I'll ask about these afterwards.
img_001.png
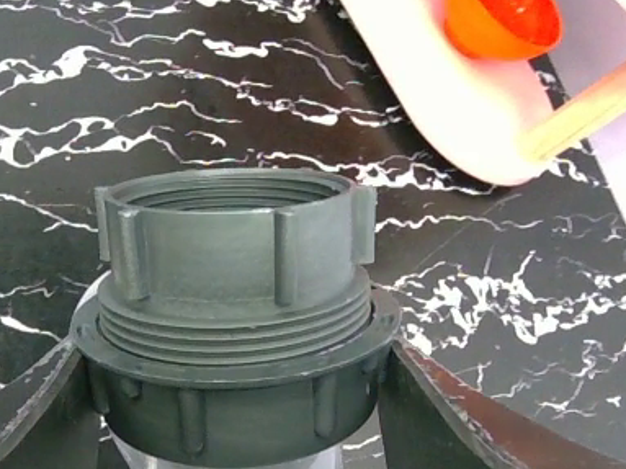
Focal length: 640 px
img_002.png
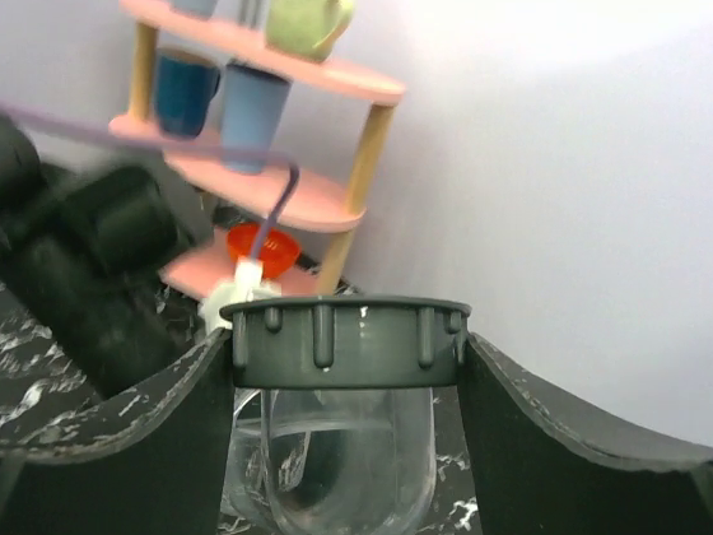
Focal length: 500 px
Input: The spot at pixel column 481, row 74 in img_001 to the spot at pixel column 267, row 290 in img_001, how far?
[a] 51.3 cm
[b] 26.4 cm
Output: a
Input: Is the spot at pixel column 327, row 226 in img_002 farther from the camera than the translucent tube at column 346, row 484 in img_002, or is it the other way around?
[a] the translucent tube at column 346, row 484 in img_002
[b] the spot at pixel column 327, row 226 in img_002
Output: b
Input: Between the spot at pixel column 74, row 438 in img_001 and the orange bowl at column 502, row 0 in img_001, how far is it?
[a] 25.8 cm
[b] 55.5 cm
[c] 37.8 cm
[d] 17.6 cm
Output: b
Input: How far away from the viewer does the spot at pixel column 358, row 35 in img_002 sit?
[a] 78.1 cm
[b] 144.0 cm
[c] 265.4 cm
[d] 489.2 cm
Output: a
